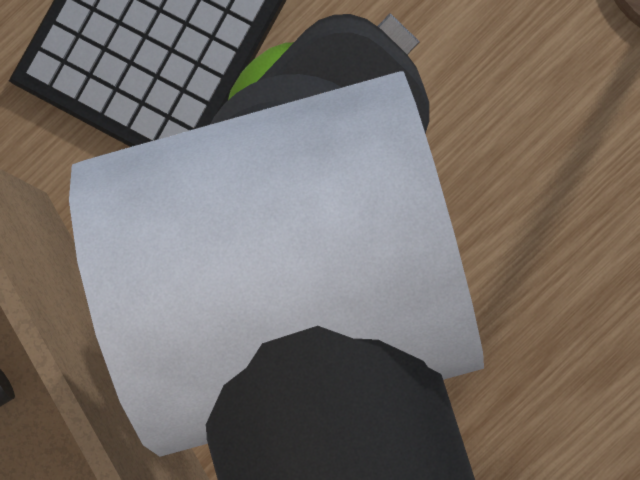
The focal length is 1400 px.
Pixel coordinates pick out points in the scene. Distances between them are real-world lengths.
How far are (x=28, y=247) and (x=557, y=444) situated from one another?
340 millimetres

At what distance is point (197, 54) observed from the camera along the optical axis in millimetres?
876

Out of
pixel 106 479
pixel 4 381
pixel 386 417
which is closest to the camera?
pixel 386 417

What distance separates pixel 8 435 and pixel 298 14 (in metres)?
0.321

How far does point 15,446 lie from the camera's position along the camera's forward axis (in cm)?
87.2

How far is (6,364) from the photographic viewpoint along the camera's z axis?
878mm

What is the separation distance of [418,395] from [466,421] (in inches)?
19.08

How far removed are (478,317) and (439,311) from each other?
492 millimetres

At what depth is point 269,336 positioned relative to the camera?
37.6 centimetres

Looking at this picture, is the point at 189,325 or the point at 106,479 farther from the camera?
the point at 106,479

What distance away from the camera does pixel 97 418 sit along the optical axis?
672mm

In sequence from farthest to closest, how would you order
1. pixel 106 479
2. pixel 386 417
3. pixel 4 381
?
pixel 4 381, pixel 106 479, pixel 386 417

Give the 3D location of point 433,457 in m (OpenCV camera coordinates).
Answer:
(0.030, 0.058, 0.375)

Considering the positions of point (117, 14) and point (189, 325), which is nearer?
point (189, 325)

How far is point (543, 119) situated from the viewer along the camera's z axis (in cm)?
87.3

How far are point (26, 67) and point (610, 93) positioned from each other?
36.7 cm

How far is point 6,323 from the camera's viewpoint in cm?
88.0

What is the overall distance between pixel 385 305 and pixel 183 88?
0.525 metres

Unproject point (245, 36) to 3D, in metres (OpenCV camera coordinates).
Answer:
(-0.047, -0.127, 0.878)

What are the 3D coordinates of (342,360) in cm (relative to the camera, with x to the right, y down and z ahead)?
(0.6, 3.2, 37.4)

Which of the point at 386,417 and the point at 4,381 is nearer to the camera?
the point at 386,417

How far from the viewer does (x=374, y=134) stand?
0.379 metres

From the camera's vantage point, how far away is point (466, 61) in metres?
0.880
